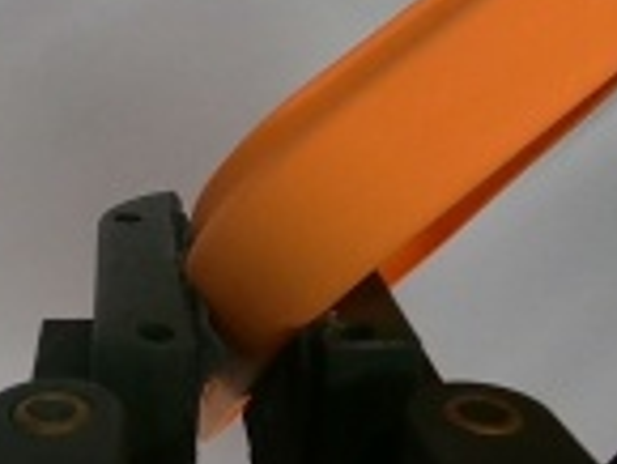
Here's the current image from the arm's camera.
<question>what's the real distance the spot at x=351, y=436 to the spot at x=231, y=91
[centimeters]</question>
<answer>~18.1 cm</answer>
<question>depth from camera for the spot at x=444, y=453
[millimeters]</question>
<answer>~70 mm</answer>
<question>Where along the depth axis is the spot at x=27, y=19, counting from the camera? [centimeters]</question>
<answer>~22.9 cm</answer>
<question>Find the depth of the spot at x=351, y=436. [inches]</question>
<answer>~3.2 in</answer>
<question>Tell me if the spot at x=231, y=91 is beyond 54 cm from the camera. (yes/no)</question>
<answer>No</answer>
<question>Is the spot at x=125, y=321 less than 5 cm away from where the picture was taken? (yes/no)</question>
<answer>No</answer>
